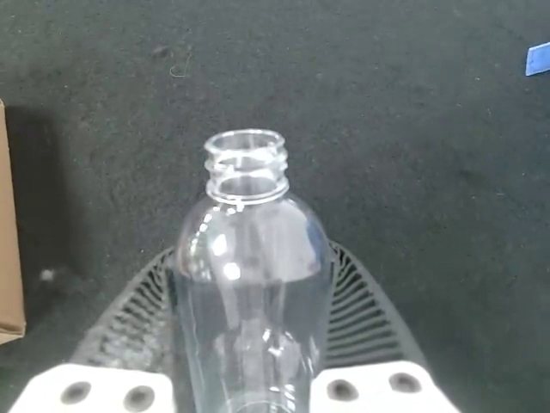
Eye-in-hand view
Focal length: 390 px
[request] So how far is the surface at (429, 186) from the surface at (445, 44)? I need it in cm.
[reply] 11 centimeters
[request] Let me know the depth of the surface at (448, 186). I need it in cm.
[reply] 23 centimeters
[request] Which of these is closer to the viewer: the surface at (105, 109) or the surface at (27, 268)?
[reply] the surface at (27, 268)
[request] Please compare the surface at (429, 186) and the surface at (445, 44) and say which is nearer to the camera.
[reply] the surface at (429, 186)
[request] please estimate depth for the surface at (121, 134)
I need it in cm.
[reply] 24 centimeters
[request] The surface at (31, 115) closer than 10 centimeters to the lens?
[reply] no
